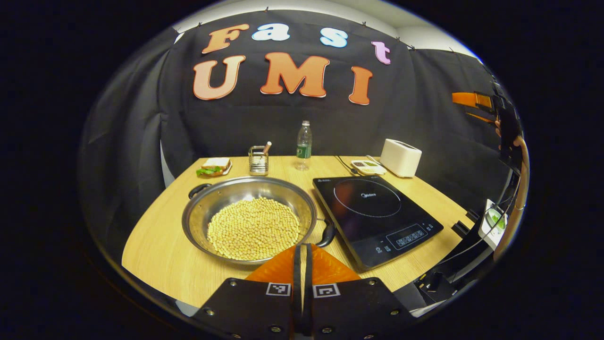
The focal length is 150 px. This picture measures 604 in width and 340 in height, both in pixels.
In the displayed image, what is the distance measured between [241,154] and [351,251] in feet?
2.74

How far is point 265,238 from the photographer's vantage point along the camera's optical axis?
0.951 feet

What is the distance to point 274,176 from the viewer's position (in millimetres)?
607

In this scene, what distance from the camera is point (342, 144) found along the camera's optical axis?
953 millimetres

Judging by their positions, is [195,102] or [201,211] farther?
[195,102]

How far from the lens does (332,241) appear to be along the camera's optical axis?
1.006 ft

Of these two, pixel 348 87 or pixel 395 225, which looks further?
pixel 348 87

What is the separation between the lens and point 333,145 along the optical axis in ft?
3.11

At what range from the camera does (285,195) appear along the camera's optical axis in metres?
0.40

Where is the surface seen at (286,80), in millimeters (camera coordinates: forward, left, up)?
(694, 84, 582)

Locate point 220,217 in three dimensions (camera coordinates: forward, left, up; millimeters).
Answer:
(321, 202, -130)

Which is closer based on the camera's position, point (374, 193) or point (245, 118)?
point (374, 193)

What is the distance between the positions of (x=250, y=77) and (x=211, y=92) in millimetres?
252

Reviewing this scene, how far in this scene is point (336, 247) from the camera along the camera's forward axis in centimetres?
29.2

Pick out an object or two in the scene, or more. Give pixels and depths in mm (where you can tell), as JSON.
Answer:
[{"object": "steel pot", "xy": [250, 191], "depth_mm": 406}, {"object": "black induction cooktop", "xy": [377, 212], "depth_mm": 334}, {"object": "plate", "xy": [228, 169], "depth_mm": 607}, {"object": "wire holder", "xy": [259, 160]}, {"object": "white toaster", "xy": [400, 157], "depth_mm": 618}, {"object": "water bottle", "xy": [304, 143]}]

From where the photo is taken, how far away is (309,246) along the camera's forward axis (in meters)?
0.14

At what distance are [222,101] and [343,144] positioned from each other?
0.82 metres

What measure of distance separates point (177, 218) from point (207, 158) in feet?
1.82
